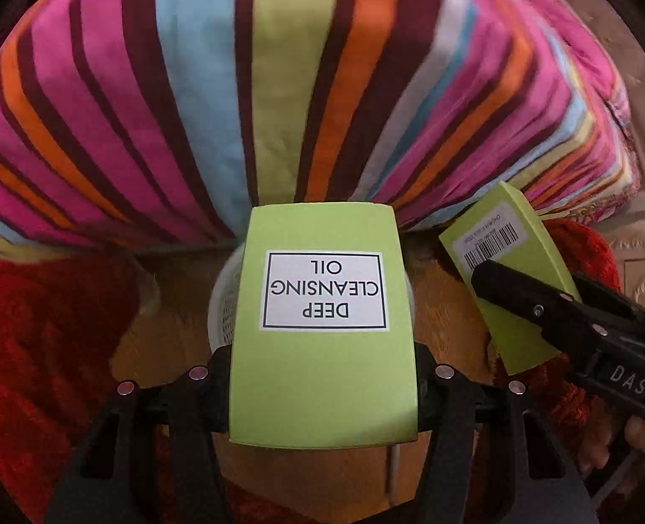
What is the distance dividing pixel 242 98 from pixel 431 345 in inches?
24.99

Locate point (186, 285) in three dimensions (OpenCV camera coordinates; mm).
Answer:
(-268, 46, 459)

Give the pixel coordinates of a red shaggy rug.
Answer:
[48,346]

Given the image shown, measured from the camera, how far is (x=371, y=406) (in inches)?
2.58

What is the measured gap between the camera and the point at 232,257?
10.40 inches

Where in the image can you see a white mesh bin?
(227,308)

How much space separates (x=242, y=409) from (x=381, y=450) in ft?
2.195

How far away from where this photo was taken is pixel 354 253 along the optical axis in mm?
82

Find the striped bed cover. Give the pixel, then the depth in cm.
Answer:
[321,94], 10.6 cm

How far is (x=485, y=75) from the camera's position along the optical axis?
0.089 metres

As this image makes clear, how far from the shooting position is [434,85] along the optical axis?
4.00 inches

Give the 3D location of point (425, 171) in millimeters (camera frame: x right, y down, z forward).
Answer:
(84, -74, 190)

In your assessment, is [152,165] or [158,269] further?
[158,269]

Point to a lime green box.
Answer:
(323, 325)

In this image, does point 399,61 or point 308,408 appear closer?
point 308,408

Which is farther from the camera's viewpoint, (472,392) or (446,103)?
(446,103)

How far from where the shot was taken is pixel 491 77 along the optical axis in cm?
8.9

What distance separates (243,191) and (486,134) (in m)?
0.183

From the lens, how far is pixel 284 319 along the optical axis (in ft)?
0.237

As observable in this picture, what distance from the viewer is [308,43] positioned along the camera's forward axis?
2.97 inches
